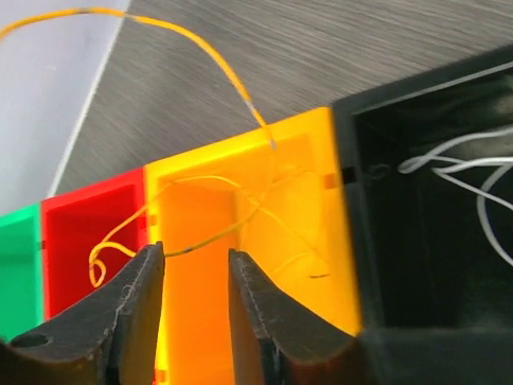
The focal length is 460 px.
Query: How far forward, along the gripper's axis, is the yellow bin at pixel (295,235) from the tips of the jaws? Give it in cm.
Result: about 9.1 centimeters
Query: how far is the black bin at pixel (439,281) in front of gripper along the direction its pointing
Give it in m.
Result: about 0.040 meters
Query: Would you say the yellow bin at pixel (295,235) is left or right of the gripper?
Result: right
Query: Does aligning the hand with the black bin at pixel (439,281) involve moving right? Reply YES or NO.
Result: YES
